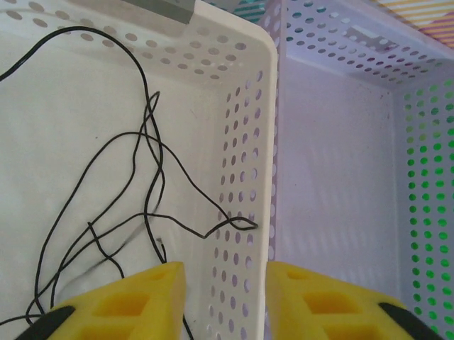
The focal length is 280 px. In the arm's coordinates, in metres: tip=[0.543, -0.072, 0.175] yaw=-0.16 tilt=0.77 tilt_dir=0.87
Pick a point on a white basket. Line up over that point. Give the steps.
White basket: pixel (250, 78)
Spot straight below the gripper: (142, 246)
Offset right in the image ≈ 0.065 m
Offset up in the image ≈ 0.129 m
Image right, in the arm's axes = (cos(yaw), sin(yaw)) = (cos(-0.16), sin(-0.16)) = (0.987, -0.159)
Image up, in the arm's axes = (-sin(yaw), cos(yaw)) = (0.159, 0.987)
Move = offset right × image right + offset up × image up = 0.065 × (0.987, -0.159) + 0.129 × (0.159, 0.987) = (0.085, 0.117) m
Target = tip + move = (0.543, -0.072) + (0.085, 0.117) = (0.628, 0.045) m
Distance to move = √(0.085² + 0.117²) = 0.145 m
Already lined up (within 0.02 m)? 0.145 ≥ 0.02, so no
